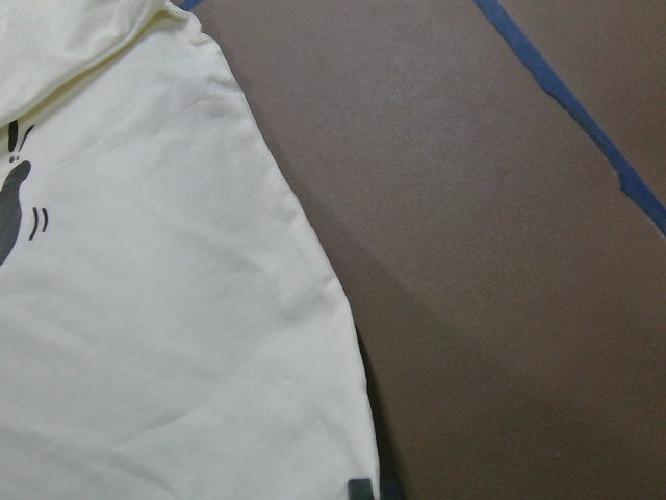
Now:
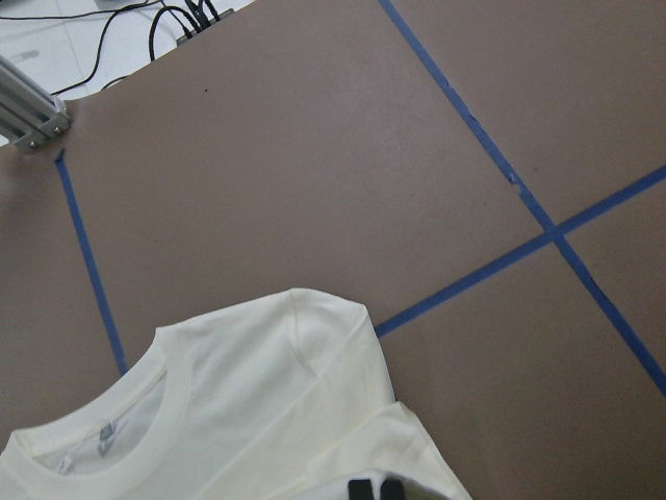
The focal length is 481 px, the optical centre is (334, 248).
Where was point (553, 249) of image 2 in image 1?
out of view
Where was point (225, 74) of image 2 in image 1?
out of view
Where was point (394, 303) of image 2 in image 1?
out of view
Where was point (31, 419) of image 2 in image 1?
out of view
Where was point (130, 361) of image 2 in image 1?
out of view
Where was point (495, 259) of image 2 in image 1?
out of view
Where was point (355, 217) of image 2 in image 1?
out of view
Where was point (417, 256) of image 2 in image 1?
out of view
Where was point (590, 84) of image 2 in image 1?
out of view
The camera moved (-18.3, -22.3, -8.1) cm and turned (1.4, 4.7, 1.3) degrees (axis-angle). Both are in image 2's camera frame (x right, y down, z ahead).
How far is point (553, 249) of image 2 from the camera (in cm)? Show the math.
Match in image 1: out of view, so can't triangulate
Depth by eye ≈ 40.1 cm
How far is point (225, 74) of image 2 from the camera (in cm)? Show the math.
Match in image 1: out of view, so can't triangulate
Depth by eye ≈ 53.2 cm
